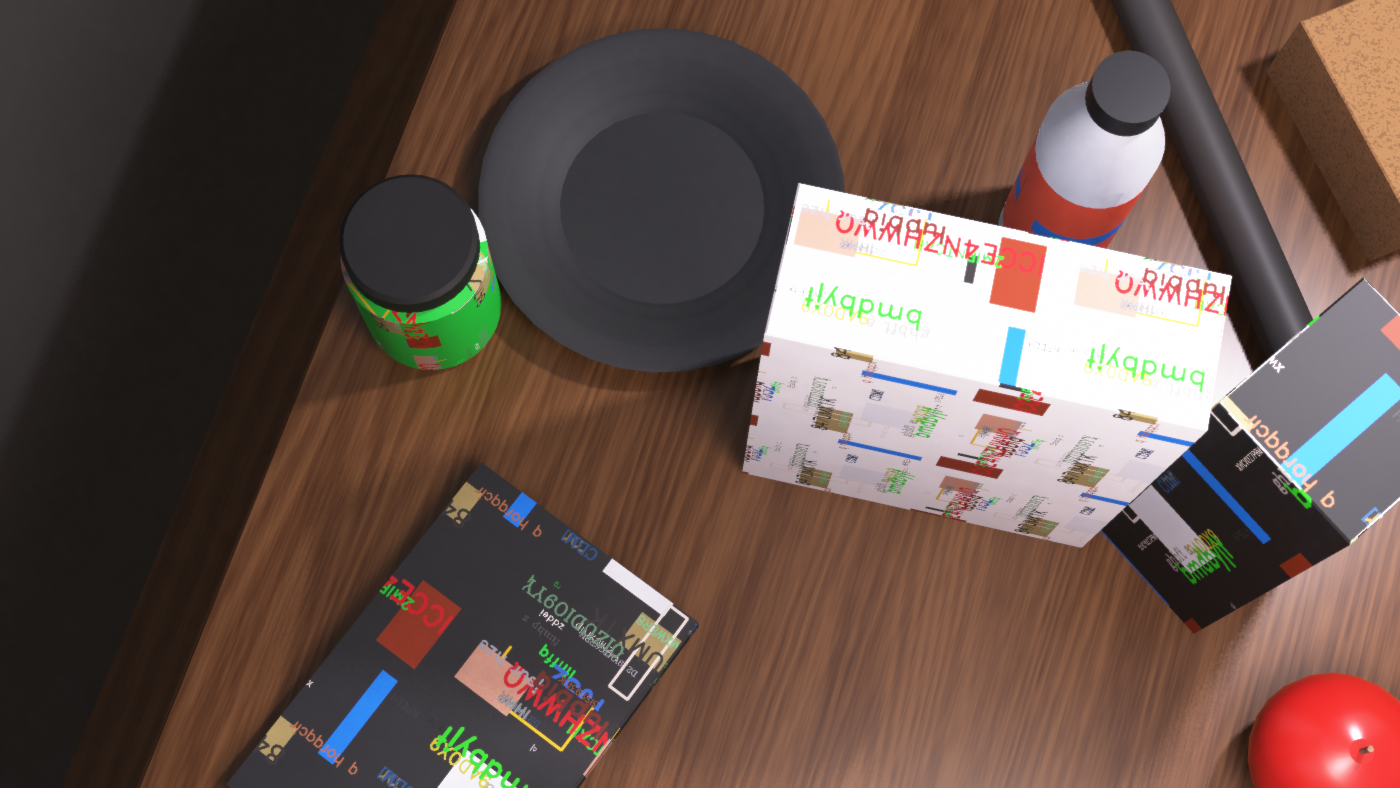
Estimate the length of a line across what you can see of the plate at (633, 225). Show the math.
True size ≈ 16.5 cm
Opposite edges: (567, 347), (733, 42)
Size in the image = sqrt((733 - 567)^2 + (347 - 42)^2) = 347 px
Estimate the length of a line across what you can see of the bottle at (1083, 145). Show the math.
True size ≈ 4.8 cm
Opposite edges: (1041, 125), (1150, 177)
Size in the image = sqrt((1150 - 1041)^2 + (177 - 125)^2) = 121 px
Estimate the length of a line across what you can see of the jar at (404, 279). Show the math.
True size ≈ 6.0 cm
Opposite edges: (356, 303), (486, 240)
Size in the image = sqrt((486 - 356)^2 + (303 - 240)^2) = 144 px
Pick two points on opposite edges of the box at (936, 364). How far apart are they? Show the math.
True size ≈ 15.2 cm
Opposite edges: (766, 328), (1207, 422)
Size in the image = sqrt((1207 - 766)^2 + (422 - 328)^2) = 451 px
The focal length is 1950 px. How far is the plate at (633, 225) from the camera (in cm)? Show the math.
Distance = focal length * true size / size in the image = 1950 * 16.5 / 347 = 92.7 cm
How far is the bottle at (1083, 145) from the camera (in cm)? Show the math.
Distance = focal length * true size / size in the image = 1950 * 4.8 / 121 = 77.4 cm
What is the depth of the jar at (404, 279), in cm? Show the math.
Distance = focal length * true size / size in the image = 1950 * 6.0 / 144 = 81.2 cm
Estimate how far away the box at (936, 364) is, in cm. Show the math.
Distance = focal length * true size / size in the image = 1950 * 15.2 / 451 = 65.7 cm
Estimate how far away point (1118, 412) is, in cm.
66.1
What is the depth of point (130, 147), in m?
1.18
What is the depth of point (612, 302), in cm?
87.9
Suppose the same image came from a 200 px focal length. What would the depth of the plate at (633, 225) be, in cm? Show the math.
Distance = focal length * true size / size in the image = 200 * 16.5 / 347 = 9.5 cm
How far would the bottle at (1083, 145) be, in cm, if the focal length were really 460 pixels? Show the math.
Distance = focal length * true size / size in the image = 460 * 4.8 / 121 = 18.2 cm
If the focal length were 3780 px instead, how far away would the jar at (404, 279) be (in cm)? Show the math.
Distance = focal length * true size / size in the image = 3780 * 6.0 / 144 = 157.5 cm
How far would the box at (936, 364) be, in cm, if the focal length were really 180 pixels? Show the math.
Distance = focal length * true size / size in the image = 180 * 15.2 / 451 = 6.1 cm
